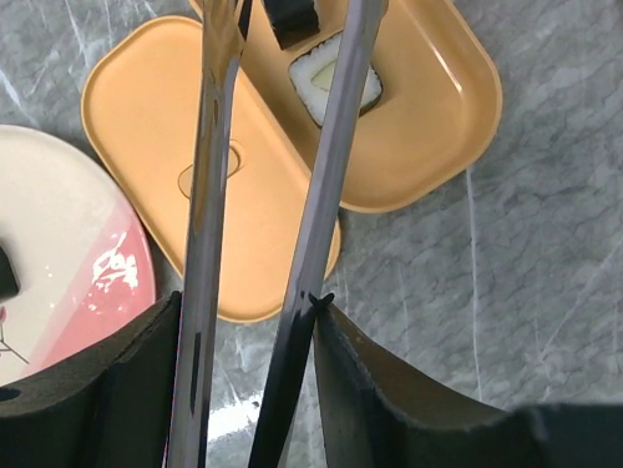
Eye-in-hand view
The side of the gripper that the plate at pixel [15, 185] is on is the left.
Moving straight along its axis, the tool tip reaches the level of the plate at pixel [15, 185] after 15.4 cm.
